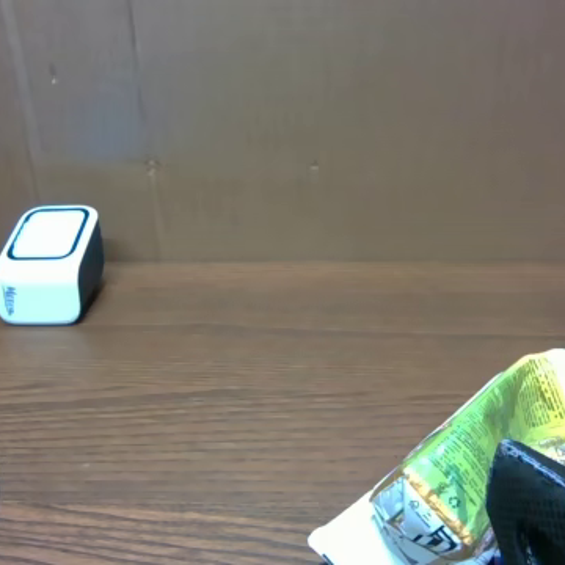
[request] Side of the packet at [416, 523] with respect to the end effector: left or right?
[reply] right
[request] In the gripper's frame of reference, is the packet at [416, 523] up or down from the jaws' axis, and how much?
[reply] 4.3 in down
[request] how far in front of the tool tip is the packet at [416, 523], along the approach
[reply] 3.1 in
